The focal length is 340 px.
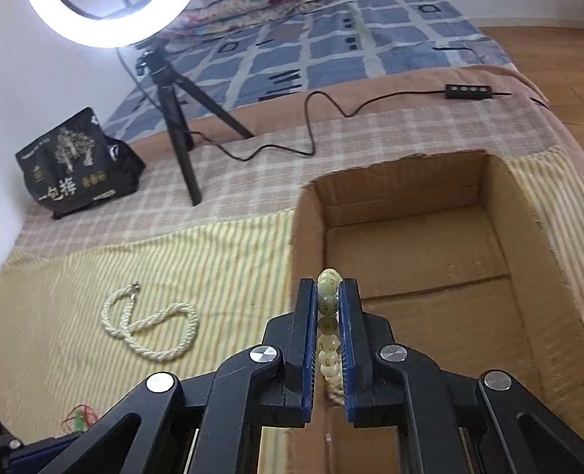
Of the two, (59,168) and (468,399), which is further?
(59,168)

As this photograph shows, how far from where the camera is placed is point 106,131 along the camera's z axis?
757mm

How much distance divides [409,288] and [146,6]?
373 millimetres

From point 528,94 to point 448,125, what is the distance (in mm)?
158

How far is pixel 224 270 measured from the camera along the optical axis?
0.331 metres

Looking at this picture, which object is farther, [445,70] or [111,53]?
[111,53]

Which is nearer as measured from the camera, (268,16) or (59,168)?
(59,168)

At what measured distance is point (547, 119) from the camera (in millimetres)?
322

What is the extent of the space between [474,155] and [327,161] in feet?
0.606

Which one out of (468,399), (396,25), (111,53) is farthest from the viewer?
(111,53)

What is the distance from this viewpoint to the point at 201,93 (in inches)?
15.77

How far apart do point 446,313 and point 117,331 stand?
0.322m

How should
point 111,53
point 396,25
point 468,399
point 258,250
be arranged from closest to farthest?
point 468,399 < point 258,250 < point 396,25 < point 111,53

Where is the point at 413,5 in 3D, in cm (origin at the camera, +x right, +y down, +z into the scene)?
(33.2, -65.0, 73.8)

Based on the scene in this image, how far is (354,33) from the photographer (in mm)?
678

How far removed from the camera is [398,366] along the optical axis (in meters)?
0.075

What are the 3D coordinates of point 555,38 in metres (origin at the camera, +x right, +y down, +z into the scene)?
(1.207, -0.895, 0.983)

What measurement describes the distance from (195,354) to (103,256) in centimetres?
22.4

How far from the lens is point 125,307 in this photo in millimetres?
334

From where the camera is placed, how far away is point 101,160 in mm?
443

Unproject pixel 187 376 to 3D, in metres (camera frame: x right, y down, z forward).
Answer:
(-0.094, 0.125, 0.271)

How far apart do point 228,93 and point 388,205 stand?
484 mm

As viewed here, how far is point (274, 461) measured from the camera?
0.686 ft
